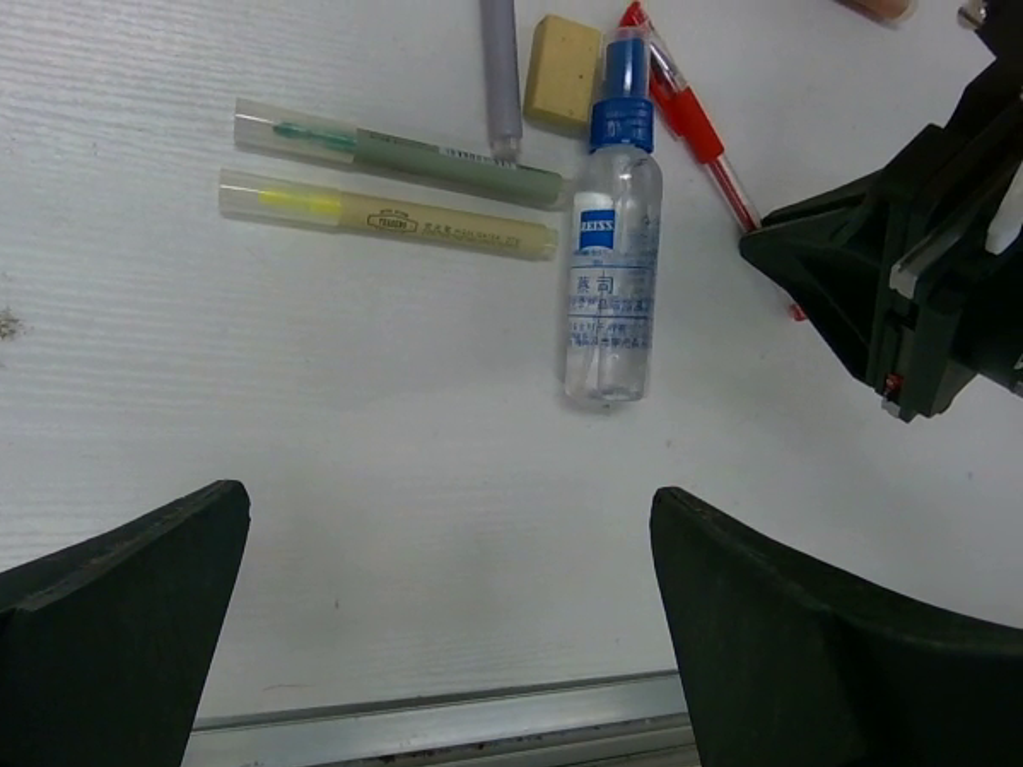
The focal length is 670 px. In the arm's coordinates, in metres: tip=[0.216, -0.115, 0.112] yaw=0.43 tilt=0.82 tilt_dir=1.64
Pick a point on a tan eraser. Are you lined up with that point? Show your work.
Tan eraser: at (566, 43)
Spot straight below the gripper: (357, 433)
Error right in the picture ≈ 0.072 m
Error up in the picture ≈ 0.138 m
Picture right, in the arm's axes = (cos(yaw), sin(yaw)) = (cos(0.43), sin(0.43)) = (0.909, 0.417)
Picture up, in the arm's axes = (-sin(yaw), cos(yaw)) = (-0.417, 0.909)
Move = error right * picture right + error up * picture up = 0.072 * (0.909, 0.417) + 0.138 * (-0.417, 0.909) = (0.008, 0.155) m
Goal = tip + move = (0.216, -0.115) + (0.008, 0.155) = (0.224, 0.040) m
Length of the move = sqrt(0.008^2 + 0.155^2) = 0.155 m
Lined up (within 0.02 m)? 0.155 >= 0.02, so no
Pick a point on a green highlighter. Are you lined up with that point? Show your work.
Green highlighter: at (268, 128)
Spot straight below the gripper: (357, 433)
Error right in the picture ≈ -0.028 m
Error up in the picture ≈ 0.101 m
Picture right, in the arm's axes = (cos(yaw), sin(yaw)) = (cos(0.43), sin(0.43)) = (0.909, 0.417)
Picture up, in the arm's axes = (-sin(yaw), cos(yaw)) = (-0.417, 0.909)
Move = error right * picture right + error up * picture up = -0.028 * (0.909, 0.417) + 0.101 * (-0.417, 0.909) = (-0.068, 0.080) m
Goal = tip + move = (0.216, -0.115) + (-0.068, 0.080) = (0.148, -0.035) m
Length of the move = sqrt((-0.068)^2 + 0.080^2) = 0.105 m
Lined up (within 0.02 m)? 0.105 >= 0.02, so no
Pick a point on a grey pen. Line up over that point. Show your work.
Grey pen: at (497, 86)
Spot straight below the gripper: (357, 433)
Error right in the picture ≈ 0.048 m
Error up in the picture ≈ 0.122 m
Picture right, in the arm's axes = (cos(yaw), sin(yaw)) = (cos(0.43), sin(0.43)) = (0.909, 0.417)
Picture up, in the arm's axes = (-sin(yaw), cos(yaw)) = (-0.417, 0.909)
Move = error right * picture right + error up * picture up = 0.048 * (0.909, 0.417) + 0.122 * (-0.417, 0.909) = (-0.007, 0.131) m
Goal = tip + move = (0.216, -0.115) + (-0.007, 0.131) = (0.209, 0.016) m
Length of the move = sqrt((-0.007)^2 + 0.131^2) = 0.131 m
Already lined up (within 0.02 m)? 0.131 >= 0.02, so no
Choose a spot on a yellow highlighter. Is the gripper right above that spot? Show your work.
Yellow highlighter: at (246, 195)
Spot straight below the gripper: (357, 433)
Error right in the picture ≈ -0.036 m
Error up in the picture ≈ 0.079 m
Picture right, in the arm's axes = (cos(yaw), sin(yaw)) = (cos(0.43), sin(0.43)) = (0.909, 0.417)
Picture up, in the arm's axes = (-sin(yaw), cos(yaw)) = (-0.417, 0.909)
Move = error right * picture right + error up * picture up = -0.036 * (0.909, 0.417) + 0.079 * (-0.417, 0.909) = (-0.066, 0.057) m
Goal = tip + move = (0.216, -0.115) + (-0.066, 0.057) = (0.150, -0.058) m
Length of the move = sqrt((-0.066)^2 + 0.057^2) = 0.087 m
Lined up (within 0.02 m)? 0.087 >= 0.02, so no
